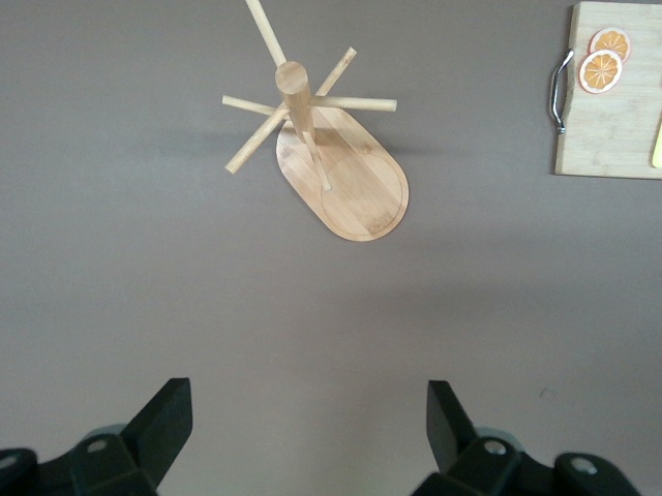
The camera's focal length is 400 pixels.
The depth at point (x=152, y=198) is 23.2 in.
The camera is separated from point (x=12, y=303) by 23.8 in.
Measured from the camera, point (x=587, y=131) is 22.9 in away.
Seen from the camera, point (x=205, y=313) lies at a depth of 24.3 in.
The estimated depth of point (x=253, y=207) from the camera is 23.5 in.
